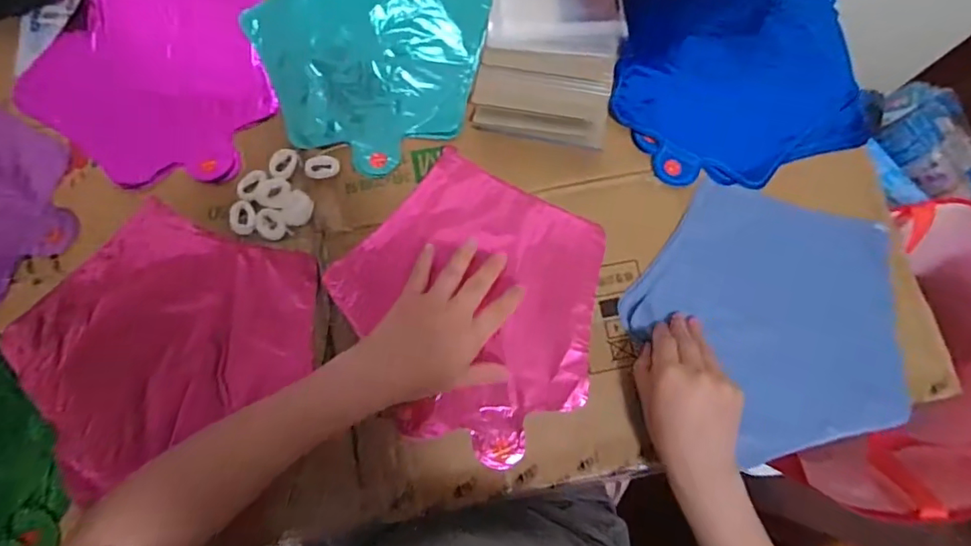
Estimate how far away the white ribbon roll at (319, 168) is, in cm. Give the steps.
Endpoints: (303, 167), (340, 167)
Real size: about 3.2 cm
Apparent size = 340 - 303 = 37 px
Focal length: about 540 px
Depth = focal length * real size / apparent size = 540 * 3.2 / 37 = 46.7 cm
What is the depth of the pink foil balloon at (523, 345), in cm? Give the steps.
Endpoints: (401, 427), (600, 227)
Real size: about 24.5 cm
Apparent size = sqrt((600 - 401)^2 + (427 - 227)^2) = 282 px
Depth = focal length * real size / apparent size = 540 * 24.5 / 282 = 46.9 cm
